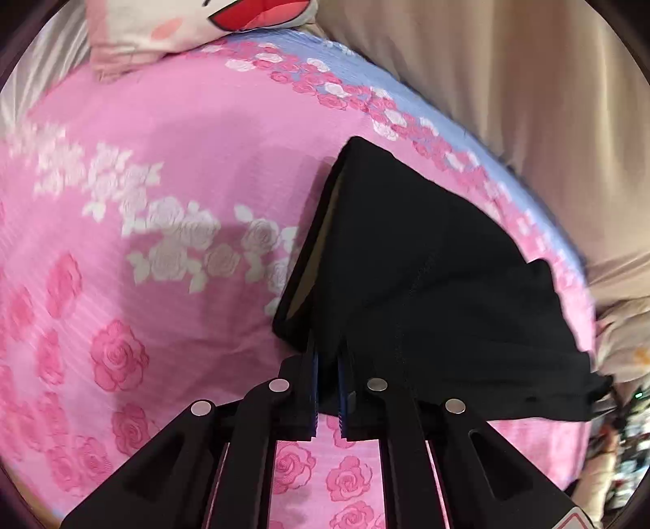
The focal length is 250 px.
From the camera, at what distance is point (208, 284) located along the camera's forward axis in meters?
0.129

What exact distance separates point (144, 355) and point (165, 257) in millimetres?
57

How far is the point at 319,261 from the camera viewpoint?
0.454ft

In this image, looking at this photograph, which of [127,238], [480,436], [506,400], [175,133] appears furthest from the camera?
[506,400]

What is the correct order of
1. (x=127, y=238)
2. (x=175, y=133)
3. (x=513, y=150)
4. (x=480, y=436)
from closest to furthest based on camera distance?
(x=480, y=436), (x=127, y=238), (x=175, y=133), (x=513, y=150)

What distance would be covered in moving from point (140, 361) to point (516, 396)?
32.3 centimetres

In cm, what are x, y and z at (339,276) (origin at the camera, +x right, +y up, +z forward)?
(0.7, -0.3, 13.5)

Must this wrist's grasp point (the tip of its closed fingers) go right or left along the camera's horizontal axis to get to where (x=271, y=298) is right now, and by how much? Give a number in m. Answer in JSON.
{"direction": "left", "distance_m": 0.031}

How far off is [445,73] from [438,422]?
462mm

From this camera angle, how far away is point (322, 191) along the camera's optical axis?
17.6 centimetres

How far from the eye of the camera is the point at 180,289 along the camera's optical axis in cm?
12.1

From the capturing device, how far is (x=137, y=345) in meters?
0.101

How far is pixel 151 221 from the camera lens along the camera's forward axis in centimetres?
12.5

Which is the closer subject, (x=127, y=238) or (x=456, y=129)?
(x=127, y=238)

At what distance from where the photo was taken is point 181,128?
0.156m

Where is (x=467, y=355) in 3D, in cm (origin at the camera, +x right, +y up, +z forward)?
(11.7, -6.9, 17.4)

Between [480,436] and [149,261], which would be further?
[149,261]

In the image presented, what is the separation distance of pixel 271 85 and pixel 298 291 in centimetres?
23.6

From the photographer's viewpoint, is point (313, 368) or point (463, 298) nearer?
point (313, 368)

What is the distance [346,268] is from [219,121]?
0.543 ft

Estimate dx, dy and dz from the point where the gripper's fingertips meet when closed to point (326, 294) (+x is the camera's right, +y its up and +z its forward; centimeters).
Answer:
(0.1, 2.4, -0.5)

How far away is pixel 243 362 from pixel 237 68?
0.308 metres

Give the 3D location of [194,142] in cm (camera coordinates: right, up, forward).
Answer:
(-10.2, 10.0, 15.6)

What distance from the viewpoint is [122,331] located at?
0.099 meters

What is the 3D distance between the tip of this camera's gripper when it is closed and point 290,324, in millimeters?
20

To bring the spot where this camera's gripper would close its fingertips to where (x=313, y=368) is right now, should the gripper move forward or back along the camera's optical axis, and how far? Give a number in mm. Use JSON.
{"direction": "back", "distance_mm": 43}

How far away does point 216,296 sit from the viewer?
0.422ft
